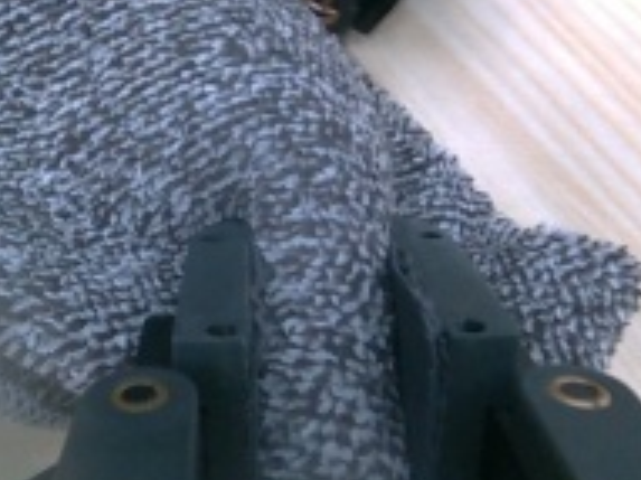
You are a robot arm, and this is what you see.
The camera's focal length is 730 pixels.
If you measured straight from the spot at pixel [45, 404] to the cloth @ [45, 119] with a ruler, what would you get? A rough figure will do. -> 4 centimeters.
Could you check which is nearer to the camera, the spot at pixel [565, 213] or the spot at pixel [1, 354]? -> The spot at pixel [1, 354].
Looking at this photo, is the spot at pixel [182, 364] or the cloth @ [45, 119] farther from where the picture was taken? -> The cloth @ [45, 119].
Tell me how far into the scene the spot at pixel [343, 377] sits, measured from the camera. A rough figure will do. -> 8 centimeters.
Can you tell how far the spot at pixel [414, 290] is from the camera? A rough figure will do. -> 8 centimeters.
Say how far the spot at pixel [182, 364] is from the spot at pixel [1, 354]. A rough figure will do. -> 3 centimeters.
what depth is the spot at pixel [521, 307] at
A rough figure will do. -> 9 centimeters.
